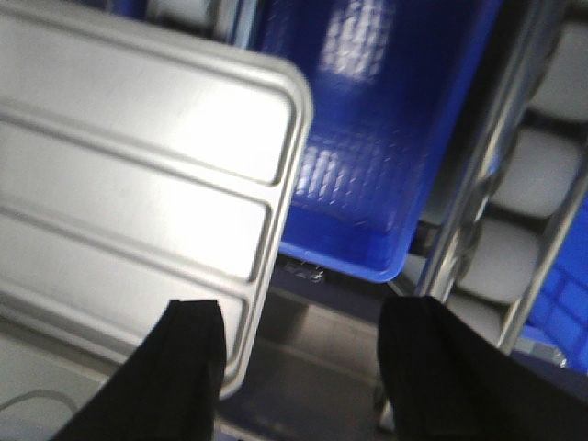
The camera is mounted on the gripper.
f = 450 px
Question: The blue bin seen at 367,165 farther than the tray seen at 129,183 by?
A) 49.4 cm
B) 81.7 cm
Answer: A

Question: Would you say the point at 125,154 sits under 50 cm away from the camera?
A) No
B) Yes
Answer: B

Question: i need the depth for the point at 179,315
A) 9.7 cm
B) 19.4 cm
Answer: A

Question: please estimate depth for the point at 73,346
A) 11.2 cm
B) 22.1 cm
Answer: B

Question: what depth is the point at 532,127 at
A) 5.4 cm
B) 18.4 cm
C) 10.0 cm
D) 2.9 cm
Answer: B

Question: What is the true 3D distance from the tray seen at 129,183 to the blue bin seen at 367,165?
A) 24.8 cm
B) 11.6 cm
C) 53.1 cm
D) 5.4 cm
Answer: C

